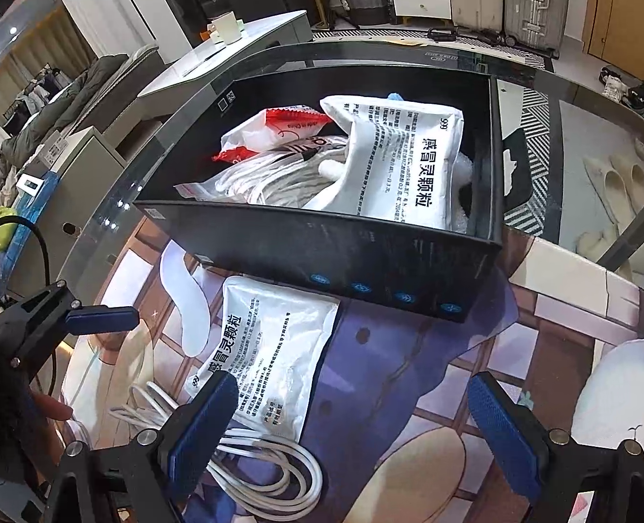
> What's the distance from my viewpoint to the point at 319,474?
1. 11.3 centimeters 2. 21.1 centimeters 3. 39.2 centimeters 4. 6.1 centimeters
1.
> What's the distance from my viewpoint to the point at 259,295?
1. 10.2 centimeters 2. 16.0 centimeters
2.
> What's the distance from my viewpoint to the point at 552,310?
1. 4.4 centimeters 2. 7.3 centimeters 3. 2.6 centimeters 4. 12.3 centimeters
4.
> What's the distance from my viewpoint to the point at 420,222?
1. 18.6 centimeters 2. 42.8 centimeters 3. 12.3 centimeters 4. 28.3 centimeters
3.
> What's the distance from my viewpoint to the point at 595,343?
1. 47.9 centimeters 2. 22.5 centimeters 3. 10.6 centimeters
3.
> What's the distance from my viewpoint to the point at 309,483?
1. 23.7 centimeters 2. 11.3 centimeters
2.
